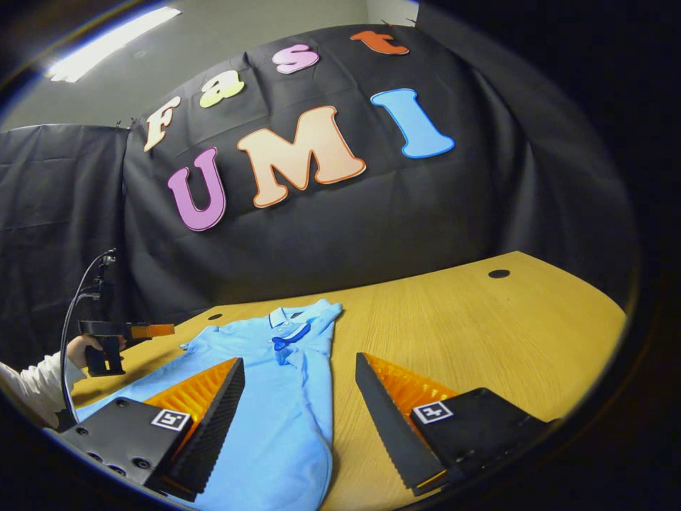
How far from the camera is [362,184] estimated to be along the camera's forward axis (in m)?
0.62

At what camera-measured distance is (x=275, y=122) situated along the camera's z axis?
0.63m

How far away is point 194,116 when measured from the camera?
2.127 feet

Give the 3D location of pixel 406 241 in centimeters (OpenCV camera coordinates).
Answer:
(19.2, -4.5, 63.0)

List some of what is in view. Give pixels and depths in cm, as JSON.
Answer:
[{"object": "folded sleeve", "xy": [304, 330], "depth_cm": 40.8}, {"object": "shirt", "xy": [284, 405], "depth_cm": 21.1}]

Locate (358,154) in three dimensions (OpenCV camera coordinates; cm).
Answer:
(6.6, -33.6, 60.9)

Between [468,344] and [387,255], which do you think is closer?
[468,344]

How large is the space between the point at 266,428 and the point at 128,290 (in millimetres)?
1100

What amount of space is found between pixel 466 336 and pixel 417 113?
2.269 ft

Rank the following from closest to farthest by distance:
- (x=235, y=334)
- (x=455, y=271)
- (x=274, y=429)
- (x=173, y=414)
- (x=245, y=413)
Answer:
(x=173, y=414)
(x=274, y=429)
(x=245, y=413)
(x=235, y=334)
(x=455, y=271)

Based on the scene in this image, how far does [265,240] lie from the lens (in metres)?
0.69

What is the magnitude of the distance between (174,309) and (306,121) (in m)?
1.01

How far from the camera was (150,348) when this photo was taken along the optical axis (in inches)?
16.25

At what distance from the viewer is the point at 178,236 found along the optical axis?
2.355 feet

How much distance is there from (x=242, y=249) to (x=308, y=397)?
0.61m

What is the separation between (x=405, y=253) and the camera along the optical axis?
2.093 ft

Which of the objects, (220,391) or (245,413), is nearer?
(220,391)

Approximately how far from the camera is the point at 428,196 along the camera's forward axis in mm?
592
